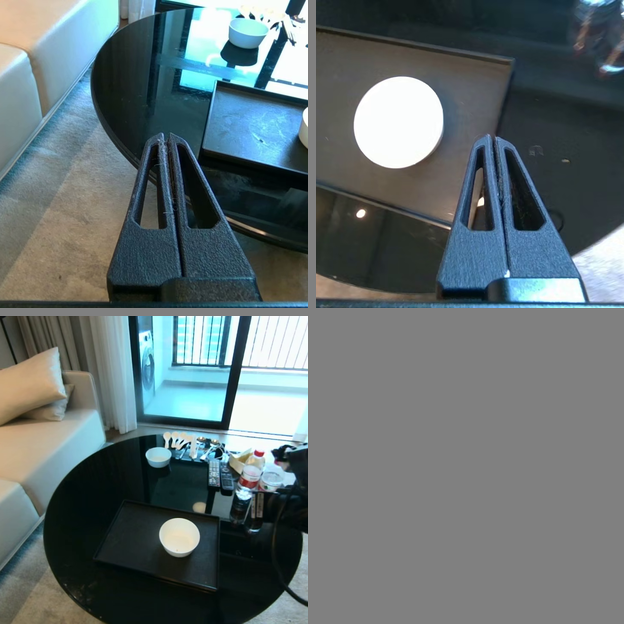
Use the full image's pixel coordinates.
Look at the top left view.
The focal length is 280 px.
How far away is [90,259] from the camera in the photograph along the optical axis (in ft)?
2.616

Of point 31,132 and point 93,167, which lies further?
point 93,167

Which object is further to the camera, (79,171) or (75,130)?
(75,130)

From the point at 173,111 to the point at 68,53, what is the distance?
0.647m

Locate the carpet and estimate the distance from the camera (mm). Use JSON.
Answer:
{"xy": [47, 223], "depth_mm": 867}

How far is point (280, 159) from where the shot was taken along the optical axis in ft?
1.722

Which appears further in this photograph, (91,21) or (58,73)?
(91,21)

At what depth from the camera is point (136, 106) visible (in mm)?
598

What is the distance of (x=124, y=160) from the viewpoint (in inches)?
42.77

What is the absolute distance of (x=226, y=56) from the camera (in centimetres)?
79.9

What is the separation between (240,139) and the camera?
55.5cm

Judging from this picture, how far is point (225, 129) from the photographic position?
0.569 metres

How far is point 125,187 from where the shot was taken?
998 millimetres

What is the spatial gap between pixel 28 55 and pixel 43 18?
0.199 meters

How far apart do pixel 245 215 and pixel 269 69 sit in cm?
49.7

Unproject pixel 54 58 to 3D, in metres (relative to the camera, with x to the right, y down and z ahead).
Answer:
(-0.345, -0.327, 0.944)

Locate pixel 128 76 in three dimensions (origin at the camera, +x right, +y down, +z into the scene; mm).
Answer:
(-64, -186, 673)

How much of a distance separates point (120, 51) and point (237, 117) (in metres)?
0.367
